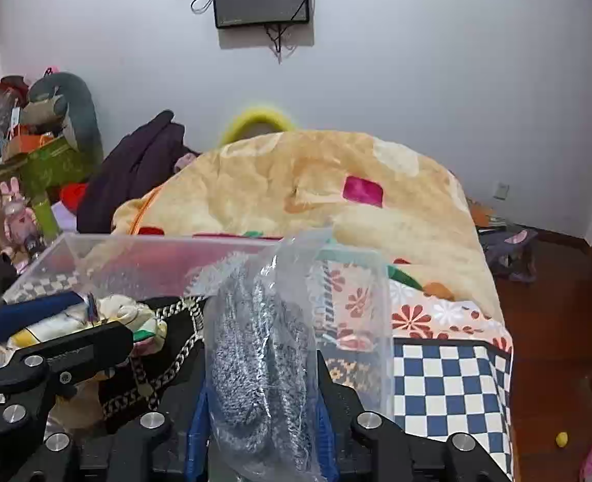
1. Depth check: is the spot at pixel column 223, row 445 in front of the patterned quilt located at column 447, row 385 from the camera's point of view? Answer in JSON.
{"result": true}
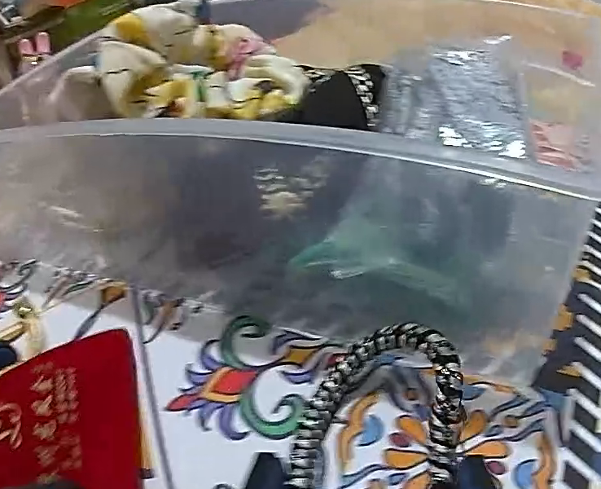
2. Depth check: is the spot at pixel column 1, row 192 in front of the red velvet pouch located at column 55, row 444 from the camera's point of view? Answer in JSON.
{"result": false}
